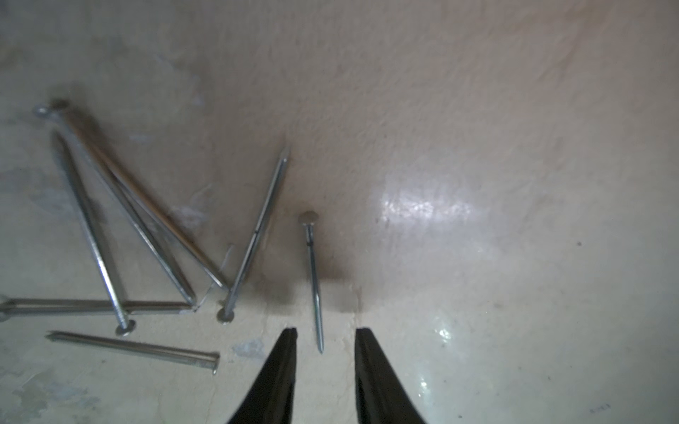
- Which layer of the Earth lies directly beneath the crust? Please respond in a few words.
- The mantle
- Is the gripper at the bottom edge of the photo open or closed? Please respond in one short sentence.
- The gripper is open.
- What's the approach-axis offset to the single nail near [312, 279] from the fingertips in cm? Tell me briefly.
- I'd say 1.0 cm.
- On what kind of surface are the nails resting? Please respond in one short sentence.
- The nails are resting on a smooth, shiny, light-coloured surface.
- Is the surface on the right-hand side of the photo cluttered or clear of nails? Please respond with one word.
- Clear
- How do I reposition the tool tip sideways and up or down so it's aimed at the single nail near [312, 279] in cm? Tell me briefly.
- 0.7 cm to the left and 2.1 cm up, then it's aligned.
